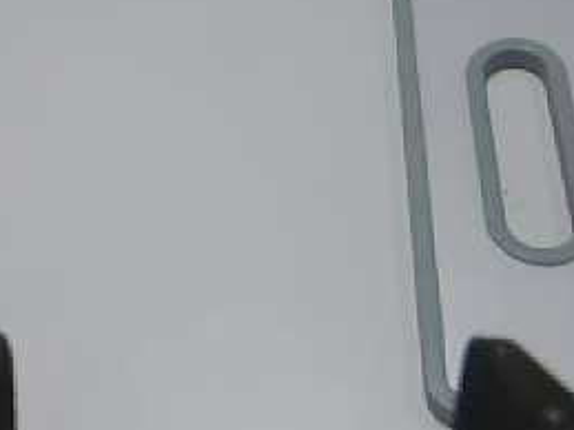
How far into the scene is the board at column 453, row 187, counting from the camera in mm? Answer in JSON.
Answer:
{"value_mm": 433}
Estimate how far from the lens the point at column 100, row 351 is. In mm, please. Answer in JSON.
Answer:
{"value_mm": 407}
how far is it the board at column 453, row 187 to the point at column 295, row 202
In mm, please. Answer in JSON.
Answer:
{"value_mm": 62}
So is the point at column 322, row 142 further from the camera than 200 millimeters, would you say? Answer in JSON.
Answer:
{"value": true}
Is the separation between the point at column 557, row 47 and the camera under 200 millimeters? Answer in JSON.
Answer:
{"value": false}
what depth is the point at column 295, row 202 at
In mm, please. Answer in JSON.
Answer:
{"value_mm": 438}
Distance of the point at column 269, row 158 from the lens in mm? Answer in JSON.
Answer:
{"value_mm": 453}
